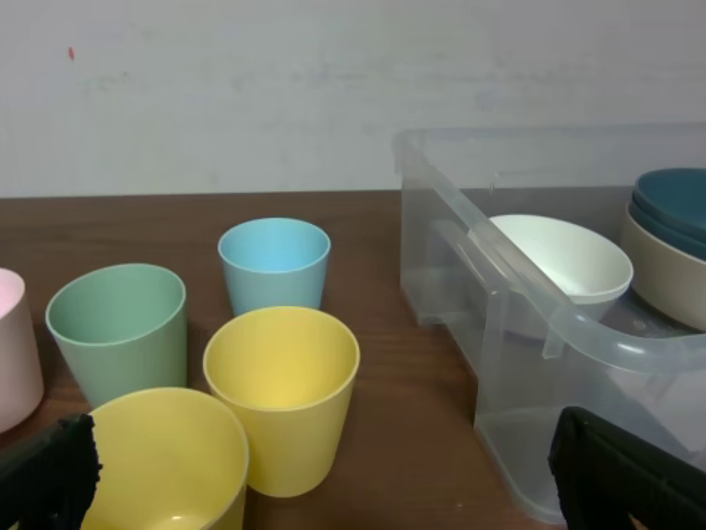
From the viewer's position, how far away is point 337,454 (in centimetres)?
28.7

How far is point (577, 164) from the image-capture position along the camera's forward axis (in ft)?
1.416

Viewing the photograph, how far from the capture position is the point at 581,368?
7.73 inches

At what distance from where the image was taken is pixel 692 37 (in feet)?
1.861

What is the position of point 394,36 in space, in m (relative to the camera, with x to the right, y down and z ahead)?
(0.044, -0.250, 0.525)

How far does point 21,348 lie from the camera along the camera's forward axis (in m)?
0.273

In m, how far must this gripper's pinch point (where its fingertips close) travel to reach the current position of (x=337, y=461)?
0.206

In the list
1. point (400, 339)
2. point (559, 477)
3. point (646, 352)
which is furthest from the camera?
point (400, 339)

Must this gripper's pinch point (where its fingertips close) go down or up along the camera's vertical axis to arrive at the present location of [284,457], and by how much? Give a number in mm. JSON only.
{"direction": "down", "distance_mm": 61}

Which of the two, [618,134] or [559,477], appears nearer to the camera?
[559,477]

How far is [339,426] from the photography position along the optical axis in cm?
24.7

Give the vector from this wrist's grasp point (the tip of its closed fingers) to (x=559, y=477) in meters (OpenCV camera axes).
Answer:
(0.049, 0.008, 0.002)

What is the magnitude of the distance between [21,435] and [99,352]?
115 millimetres

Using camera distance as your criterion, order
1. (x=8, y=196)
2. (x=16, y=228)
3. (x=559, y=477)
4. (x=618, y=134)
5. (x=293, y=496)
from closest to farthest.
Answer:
1. (x=559, y=477)
2. (x=293, y=496)
3. (x=618, y=134)
4. (x=16, y=228)
5. (x=8, y=196)

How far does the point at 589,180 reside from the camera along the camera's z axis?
0.442 m

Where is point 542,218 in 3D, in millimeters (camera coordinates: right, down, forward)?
(161, -40, 424)

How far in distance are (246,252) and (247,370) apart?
0.110m

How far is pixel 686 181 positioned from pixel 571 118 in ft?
0.612

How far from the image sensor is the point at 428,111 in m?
0.574

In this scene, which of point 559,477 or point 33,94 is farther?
point 33,94

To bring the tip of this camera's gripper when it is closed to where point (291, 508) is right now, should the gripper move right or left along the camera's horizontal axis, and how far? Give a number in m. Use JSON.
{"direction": "left", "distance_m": 0.025}

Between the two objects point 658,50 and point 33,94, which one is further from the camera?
point 658,50

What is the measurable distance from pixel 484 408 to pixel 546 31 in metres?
0.447

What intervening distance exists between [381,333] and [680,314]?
225mm

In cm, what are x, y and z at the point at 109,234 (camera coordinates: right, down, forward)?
(-26.3, -3.2, 49.4)

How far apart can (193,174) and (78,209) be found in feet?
0.462

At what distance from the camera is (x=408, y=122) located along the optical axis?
578 mm
